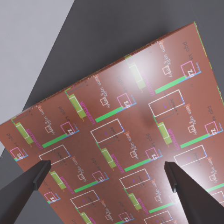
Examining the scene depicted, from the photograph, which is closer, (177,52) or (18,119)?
(177,52)

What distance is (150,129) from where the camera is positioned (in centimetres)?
16.5

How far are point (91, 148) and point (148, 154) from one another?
0.055 m

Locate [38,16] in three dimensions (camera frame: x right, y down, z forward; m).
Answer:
(-0.419, -0.549, 1.072)

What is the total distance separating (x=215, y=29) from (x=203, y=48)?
102 mm

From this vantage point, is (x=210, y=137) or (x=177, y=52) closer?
(x=177, y=52)

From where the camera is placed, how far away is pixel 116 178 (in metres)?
0.183

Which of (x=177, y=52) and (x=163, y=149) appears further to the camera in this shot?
(x=163, y=149)

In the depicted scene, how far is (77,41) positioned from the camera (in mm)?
229

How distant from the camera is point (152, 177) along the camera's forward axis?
18.1cm

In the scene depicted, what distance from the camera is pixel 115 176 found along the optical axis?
0.600 ft

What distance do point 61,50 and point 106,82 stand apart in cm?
11.1

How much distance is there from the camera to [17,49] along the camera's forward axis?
1137 mm

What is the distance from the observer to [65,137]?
0.172 meters

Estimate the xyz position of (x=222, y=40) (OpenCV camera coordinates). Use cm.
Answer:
(13.4, -8.7, 21.8)

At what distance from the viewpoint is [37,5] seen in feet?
3.460

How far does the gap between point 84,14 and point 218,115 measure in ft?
0.603
